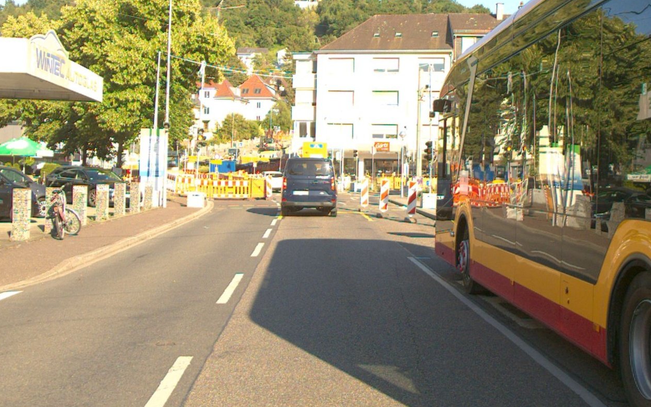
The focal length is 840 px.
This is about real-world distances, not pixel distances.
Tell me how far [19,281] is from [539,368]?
853 cm

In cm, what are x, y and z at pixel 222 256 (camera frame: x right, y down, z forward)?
(-195, 94, 1586)

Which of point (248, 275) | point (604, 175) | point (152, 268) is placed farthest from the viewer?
point (152, 268)

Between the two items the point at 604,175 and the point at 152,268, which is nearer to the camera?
the point at 604,175

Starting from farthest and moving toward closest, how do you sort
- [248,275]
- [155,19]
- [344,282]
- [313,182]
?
[155,19] → [313,182] → [248,275] → [344,282]

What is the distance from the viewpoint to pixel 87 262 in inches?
590

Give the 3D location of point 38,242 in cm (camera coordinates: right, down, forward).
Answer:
(-586, 76, 1705)

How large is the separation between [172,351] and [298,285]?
15.2 ft

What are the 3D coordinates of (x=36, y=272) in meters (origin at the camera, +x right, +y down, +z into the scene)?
(-4.53, 1.02, 13.10)

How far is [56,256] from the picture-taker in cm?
1463

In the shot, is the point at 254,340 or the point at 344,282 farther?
the point at 344,282

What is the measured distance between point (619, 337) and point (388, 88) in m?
73.4

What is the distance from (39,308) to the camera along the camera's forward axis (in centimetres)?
959

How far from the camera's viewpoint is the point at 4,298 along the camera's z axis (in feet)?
34.4

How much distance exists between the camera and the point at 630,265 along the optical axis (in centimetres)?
557

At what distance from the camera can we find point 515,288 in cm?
854

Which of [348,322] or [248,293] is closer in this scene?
[348,322]

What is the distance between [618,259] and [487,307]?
4184 millimetres

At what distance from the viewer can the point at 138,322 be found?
8560 millimetres

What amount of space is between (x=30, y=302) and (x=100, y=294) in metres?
0.90

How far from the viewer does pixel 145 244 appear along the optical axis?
60.6 ft

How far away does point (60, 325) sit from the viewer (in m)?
8.28

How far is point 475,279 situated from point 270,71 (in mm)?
26579
